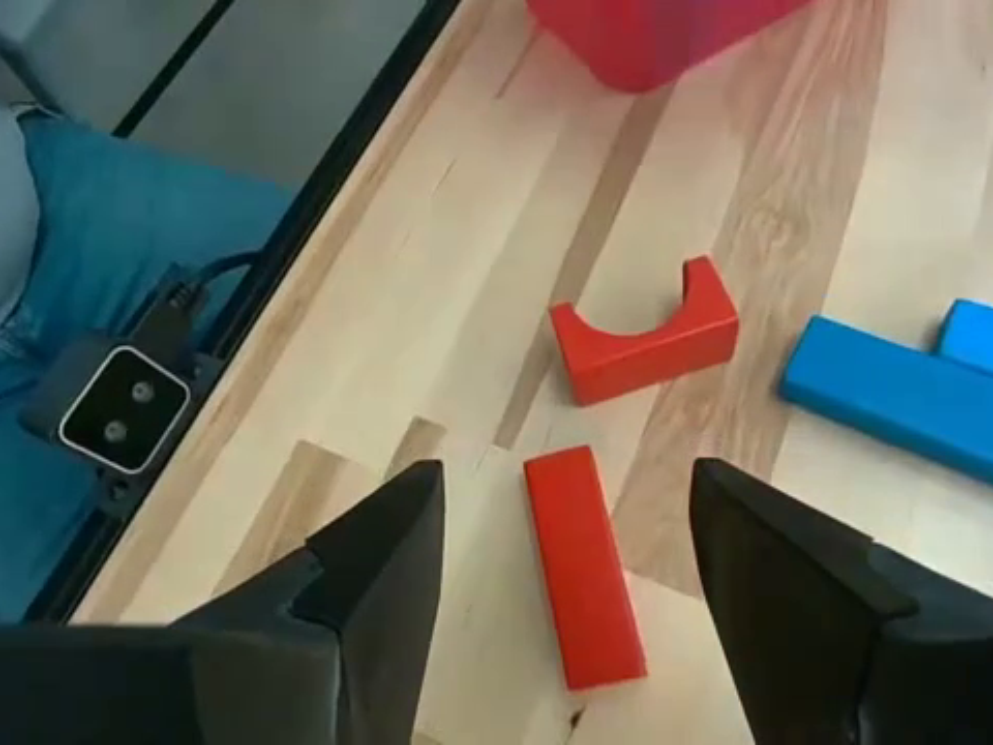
After applying np.flipud to the image, which would appear lower, the red arch block @ (x=642, y=344) or the red bar @ (x=584, y=563)?

the red arch block

Would a line sliding down from the top of the photo reach the red bar @ (x=584, y=563) before the red arch block @ (x=642, y=344)?

no

